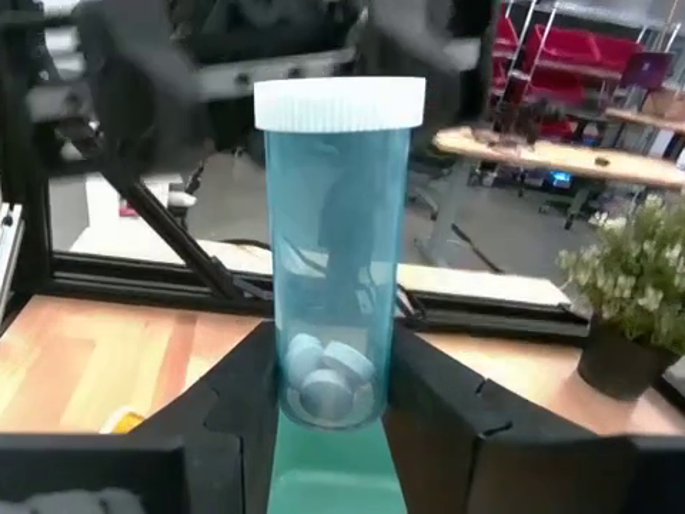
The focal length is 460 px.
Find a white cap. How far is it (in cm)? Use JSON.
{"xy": [338, 104], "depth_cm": 6.3}
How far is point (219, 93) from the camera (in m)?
0.177
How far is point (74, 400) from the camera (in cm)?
39.0
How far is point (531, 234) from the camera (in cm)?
333.1
